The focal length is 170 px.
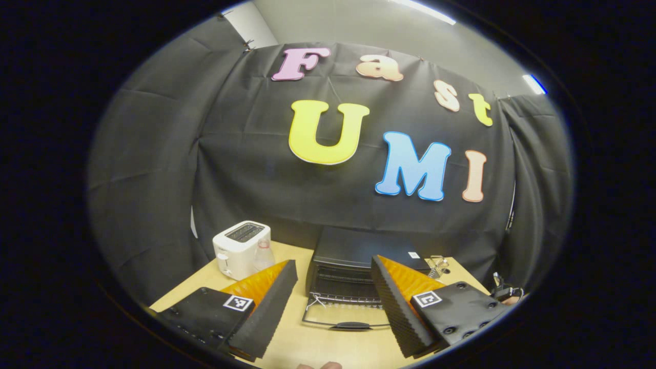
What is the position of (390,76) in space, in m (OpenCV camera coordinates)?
(0.343, -0.702, 0.653)

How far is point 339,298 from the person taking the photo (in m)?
0.40

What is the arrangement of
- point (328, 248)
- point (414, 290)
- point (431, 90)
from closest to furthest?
point (414, 290) → point (328, 248) → point (431, 90)

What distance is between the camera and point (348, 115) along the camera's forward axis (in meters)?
0.68

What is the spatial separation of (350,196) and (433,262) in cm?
54.7

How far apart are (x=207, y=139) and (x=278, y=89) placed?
471mm

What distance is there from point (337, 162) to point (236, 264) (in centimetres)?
59.0

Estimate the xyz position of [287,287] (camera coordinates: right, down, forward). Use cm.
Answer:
(-3.4, 9.1, 10.7)

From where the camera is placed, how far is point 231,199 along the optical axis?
752 millimetres

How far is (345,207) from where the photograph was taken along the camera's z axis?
28.05 inches

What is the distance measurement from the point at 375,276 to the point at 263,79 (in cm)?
103.1

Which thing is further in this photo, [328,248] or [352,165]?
[352,165]

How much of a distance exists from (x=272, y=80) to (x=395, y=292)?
3.313 feet

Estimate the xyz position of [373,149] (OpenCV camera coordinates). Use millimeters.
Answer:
(199, -194, 683)

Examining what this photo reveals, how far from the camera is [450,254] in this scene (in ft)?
2.30

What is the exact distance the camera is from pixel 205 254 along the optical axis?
29.25 inches

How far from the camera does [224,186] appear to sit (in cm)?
73.1

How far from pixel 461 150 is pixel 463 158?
0.06 m

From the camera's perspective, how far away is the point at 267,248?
0.40 m

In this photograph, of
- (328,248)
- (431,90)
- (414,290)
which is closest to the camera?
(414,290)

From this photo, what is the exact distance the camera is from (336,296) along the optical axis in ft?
1.32

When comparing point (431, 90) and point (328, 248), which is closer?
point (328, 248)
